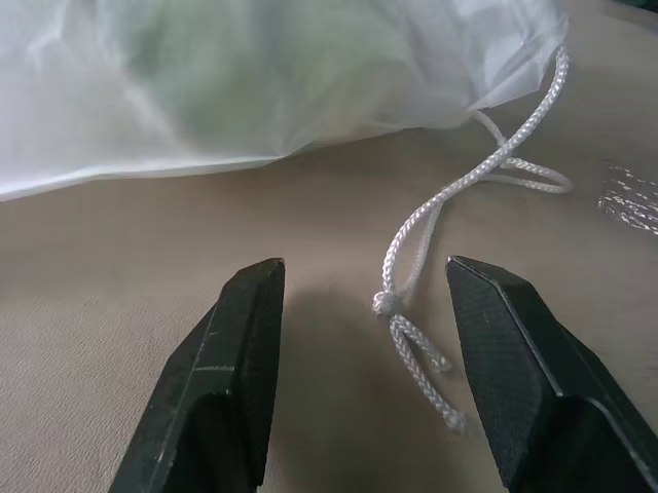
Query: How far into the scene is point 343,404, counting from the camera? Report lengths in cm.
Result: 9.2 centimetres.
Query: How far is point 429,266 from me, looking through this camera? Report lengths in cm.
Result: 12.2 centimetres.
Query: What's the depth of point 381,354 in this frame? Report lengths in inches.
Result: 4.0 inches.
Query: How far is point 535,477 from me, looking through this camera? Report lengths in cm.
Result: 6.5 centimetres.
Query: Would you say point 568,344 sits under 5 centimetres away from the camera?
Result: Nope.
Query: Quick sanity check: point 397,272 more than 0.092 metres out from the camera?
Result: Yep.
